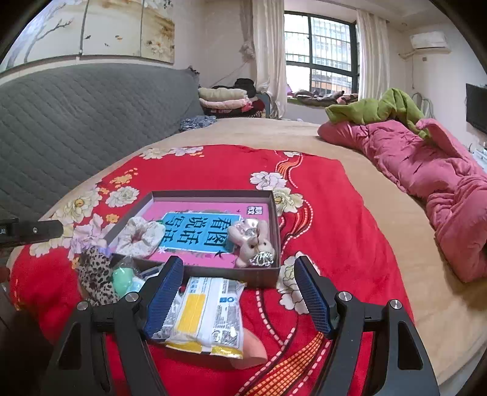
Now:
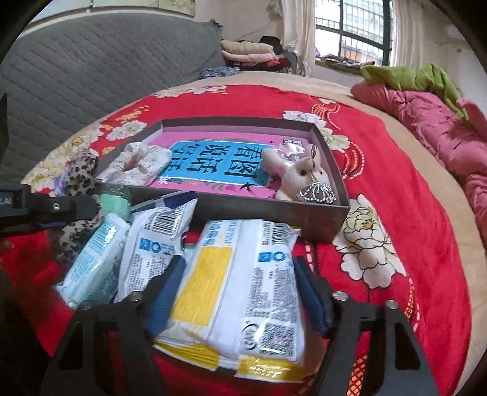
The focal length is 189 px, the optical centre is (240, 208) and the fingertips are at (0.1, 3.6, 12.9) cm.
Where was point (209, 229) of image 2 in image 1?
[191, 283]
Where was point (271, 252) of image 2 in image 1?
[226, 297]
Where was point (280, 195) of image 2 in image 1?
[238, 260]
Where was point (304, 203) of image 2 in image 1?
[249, 268]
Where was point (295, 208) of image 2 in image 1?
[243, 271]
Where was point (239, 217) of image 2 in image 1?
[210, 276]
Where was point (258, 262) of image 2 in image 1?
[219, 302]
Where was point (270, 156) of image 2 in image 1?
[233, 233]
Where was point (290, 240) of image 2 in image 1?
[238, 290]
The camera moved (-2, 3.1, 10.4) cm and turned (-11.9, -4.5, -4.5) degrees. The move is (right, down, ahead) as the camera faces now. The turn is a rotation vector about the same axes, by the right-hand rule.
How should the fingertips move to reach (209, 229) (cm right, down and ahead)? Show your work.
Same point in image 1: (191, 283)
Lens distortion: too large to triangulate
Depth ≈ 13.5 cm
Right of the camera = (x - centre x) × depth / focal length = (209 - 240) × 13.5 / 189 = -2.2 cm
Down from the camera = (y - centre y) × depth / focal length = (229 - 208) × 13.5 / 189 = 1.5 cm
Offset = (right, down, depth) - fingertips = (-2.2, 1.5, 13.5) - (0.1, 3.6, 12.9) = (-2.3, -2.1, 0.6) cm
Would closing now pinch that exact spot? no
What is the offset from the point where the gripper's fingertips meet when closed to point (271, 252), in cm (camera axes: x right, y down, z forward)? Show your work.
Same point in image 1: (226, 297)
Lens distortion: too large to triangulate
Depth ≈ 11.1 cm
Right of the camera = (x - centre x) × depth / focal length = (271 - 240) × 11.1 / 189 = 1.8 cm
Down from the camera = (y - centre y) × depth / focal length = (252 - 208) × 11.1 / 189 = 2.6 cm
Offset = (right, down, depth) - fingertips = (1.8, 2.6, 11.1) - (0.1, 3.6, 12.9) = (1.7, -1.0, -1.8) cm
Would closing now pinch that exact spot? maybe
